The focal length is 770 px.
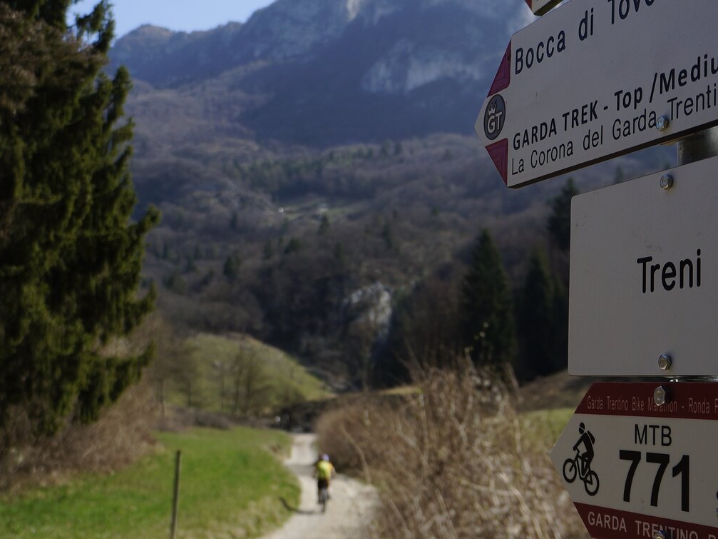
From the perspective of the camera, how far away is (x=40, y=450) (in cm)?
1704

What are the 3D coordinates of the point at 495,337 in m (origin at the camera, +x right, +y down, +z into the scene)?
(9.91, 4.93, 55.96)

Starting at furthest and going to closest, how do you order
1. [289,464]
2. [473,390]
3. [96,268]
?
[289,464] > [96,268] > [473,390]

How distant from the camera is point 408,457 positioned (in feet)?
32.2

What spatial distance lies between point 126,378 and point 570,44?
15959 mm

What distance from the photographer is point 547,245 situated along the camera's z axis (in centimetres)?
7612

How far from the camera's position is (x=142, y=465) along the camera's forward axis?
2163 cm

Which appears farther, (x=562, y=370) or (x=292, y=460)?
(x=562, y=370)

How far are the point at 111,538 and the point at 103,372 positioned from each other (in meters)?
4.29

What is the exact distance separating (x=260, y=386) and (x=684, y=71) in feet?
223

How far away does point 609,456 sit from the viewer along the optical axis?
2.04 m

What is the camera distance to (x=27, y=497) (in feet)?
50.5

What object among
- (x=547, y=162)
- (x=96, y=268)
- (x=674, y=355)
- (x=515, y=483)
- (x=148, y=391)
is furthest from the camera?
(x=148, y=391)

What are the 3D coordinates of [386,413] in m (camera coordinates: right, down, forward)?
(0.47, 2.44, 13.07)

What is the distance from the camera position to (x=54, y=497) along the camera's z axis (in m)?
15.7

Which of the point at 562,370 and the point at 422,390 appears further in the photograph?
the point at 562,370

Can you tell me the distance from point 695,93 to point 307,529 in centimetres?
1852

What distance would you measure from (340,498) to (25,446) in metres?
10.6

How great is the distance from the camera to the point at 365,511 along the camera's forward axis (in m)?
12.2

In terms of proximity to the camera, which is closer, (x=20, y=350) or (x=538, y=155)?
(x=538, y=155)

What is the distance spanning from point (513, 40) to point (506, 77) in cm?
13

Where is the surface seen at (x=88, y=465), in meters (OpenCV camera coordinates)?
(-6.68, 4.82, 19.13)

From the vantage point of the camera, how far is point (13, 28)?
12525 millimetres
